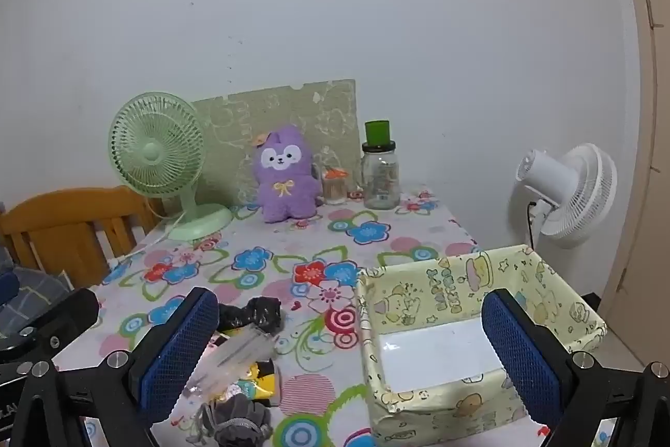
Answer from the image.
[request] In 'from the camera, the green lid seen at (376, 129) is on the ___ of the green desk fan seen at (154, 141)', which option is incorrect, left or right?
[reply] left
[request] Which way should I push the purple plush toy seen at (287, 192) to get it closer to the green desk fan seen at (154, 141): left or right, from the camera's view?
[reply] left
